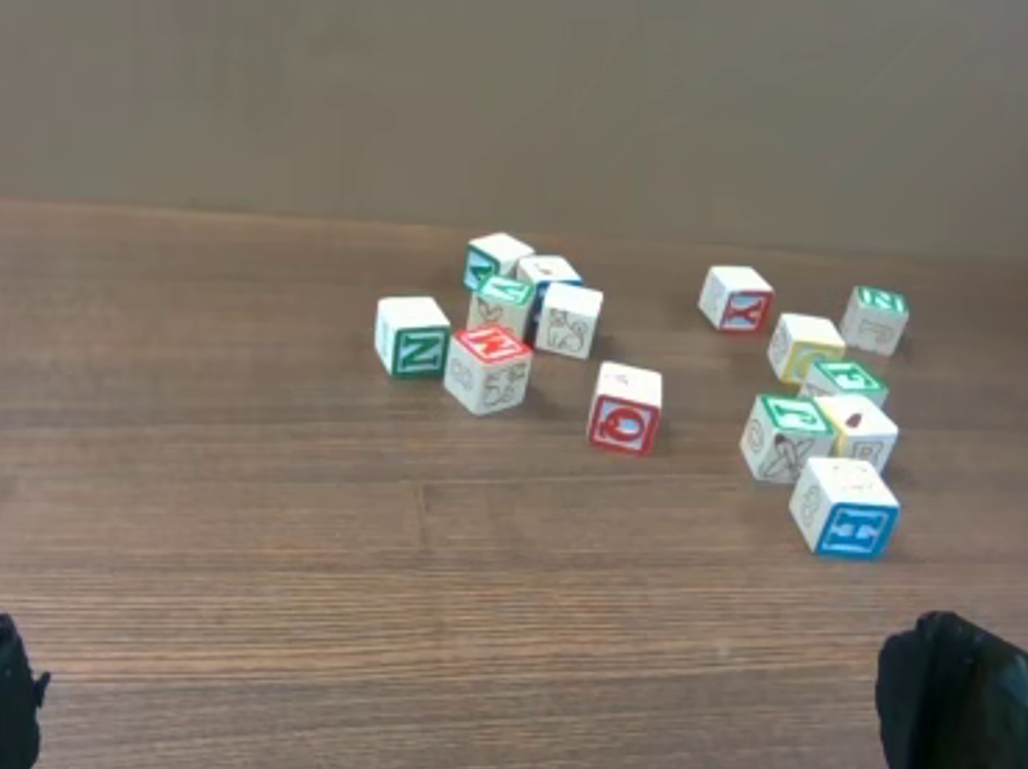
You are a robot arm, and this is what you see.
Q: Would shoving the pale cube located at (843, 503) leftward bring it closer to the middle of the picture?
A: yes
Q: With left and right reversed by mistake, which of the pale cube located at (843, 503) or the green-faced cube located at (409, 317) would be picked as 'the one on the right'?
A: the green-faced cube
